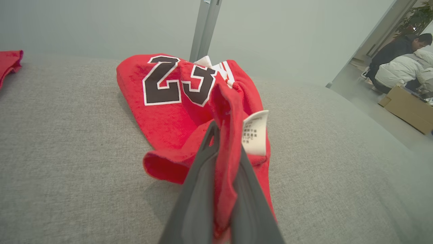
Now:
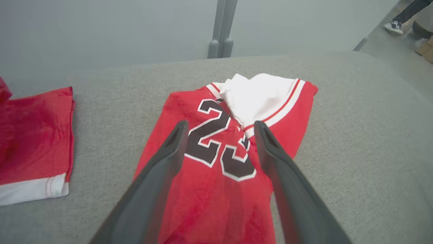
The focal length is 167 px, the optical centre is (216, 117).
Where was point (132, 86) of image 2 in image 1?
[86, 65]
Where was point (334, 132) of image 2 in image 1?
[282, 129]
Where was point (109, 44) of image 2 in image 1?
[86, 50]
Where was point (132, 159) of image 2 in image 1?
[54, 115]
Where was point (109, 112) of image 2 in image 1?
[51, 78]
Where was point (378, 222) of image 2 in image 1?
[325, 216]
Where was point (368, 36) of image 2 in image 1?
[332, 82]
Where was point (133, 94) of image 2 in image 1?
[84, 70]
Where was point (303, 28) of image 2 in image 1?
[273, 67]
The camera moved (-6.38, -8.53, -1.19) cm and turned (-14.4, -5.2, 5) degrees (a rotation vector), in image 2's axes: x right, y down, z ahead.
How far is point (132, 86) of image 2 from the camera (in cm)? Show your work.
Match in image 1: (86, 65)
Lens distortion: small
Without the rotation = (86, 65) rotated by (14.4, 5.2, -5) degrees = (91, 32)
Parallax in y = 32 - 86 = -54 px
Pixels from centre = 32 - 117 = -85 px
Depth = (focal length * move down - pixels from centre * move ahead) / parallax = (167 * (-8.53) - (-85) * (-1.19)) / (-54) = (-1424.51 - 101.15) / (-54) = -1525.66 / (-54) = 28.3 cm
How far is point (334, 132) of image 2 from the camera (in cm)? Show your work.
Match in image 1: (282, 129)
Lens distortion: small
Without the rotation = (282, 129) rotated by (14.4, 5.2, -5) degrees = (301, 79)
Parallax in y = 79 - 132 = -53 px
Pixels from centre = 79 - 117 = -38 px
Depth = (focal length * move down - pixels from centre * move ahead) / parallax = (167 * (-8.53) - (-38) * (-1.19)) / (-53) = (-1424.51 - 45.22) / (-53) = -1469.73 / (-53) = 27.7 cm
